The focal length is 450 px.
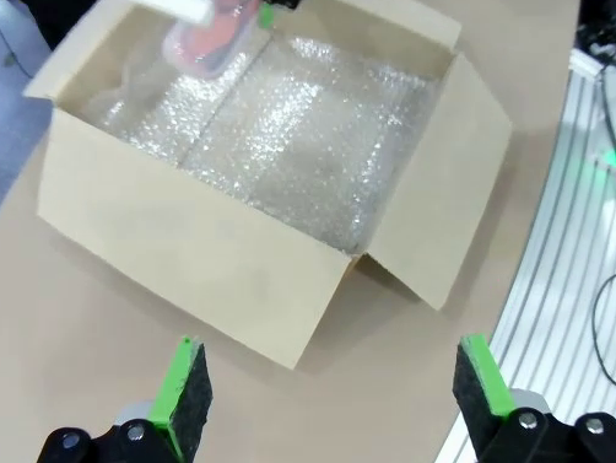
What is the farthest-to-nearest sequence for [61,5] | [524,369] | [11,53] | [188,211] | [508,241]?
1. [11,53]
2. [61,5]
3. [524,369]
4. [508,241]
5. [188,211]

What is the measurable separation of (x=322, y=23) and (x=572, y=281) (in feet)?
1.76

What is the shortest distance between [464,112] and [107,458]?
1.410 feet

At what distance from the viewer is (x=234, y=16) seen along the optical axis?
14.10 inches

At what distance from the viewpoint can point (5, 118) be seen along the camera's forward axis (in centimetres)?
151.1

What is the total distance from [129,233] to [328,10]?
0.33m

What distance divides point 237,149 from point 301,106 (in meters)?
0.09

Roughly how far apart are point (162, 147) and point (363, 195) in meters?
0.23

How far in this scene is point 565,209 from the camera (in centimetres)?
65.2

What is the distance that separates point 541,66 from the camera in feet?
1.80

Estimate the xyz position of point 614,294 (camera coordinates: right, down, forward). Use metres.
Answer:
(0.510, 0.106, 0.614)

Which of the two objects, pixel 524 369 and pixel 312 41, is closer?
pixel 312 41

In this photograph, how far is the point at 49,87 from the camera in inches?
17.14

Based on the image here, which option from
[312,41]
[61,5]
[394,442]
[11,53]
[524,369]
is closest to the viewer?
[394,442]

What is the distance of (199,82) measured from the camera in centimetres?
48.8

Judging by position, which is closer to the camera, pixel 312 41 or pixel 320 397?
pixel 320 397

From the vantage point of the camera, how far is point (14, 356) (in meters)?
0.43

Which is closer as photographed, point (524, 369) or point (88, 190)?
point (88, 190)

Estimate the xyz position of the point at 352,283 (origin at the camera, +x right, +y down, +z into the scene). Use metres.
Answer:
(0.047, 0.054, 0.463)

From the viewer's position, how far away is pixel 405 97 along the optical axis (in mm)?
501

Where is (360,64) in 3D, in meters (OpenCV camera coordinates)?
(0.063, -0.203, 0.513)

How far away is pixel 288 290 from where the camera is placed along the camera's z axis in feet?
1.27

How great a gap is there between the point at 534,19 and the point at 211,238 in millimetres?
581
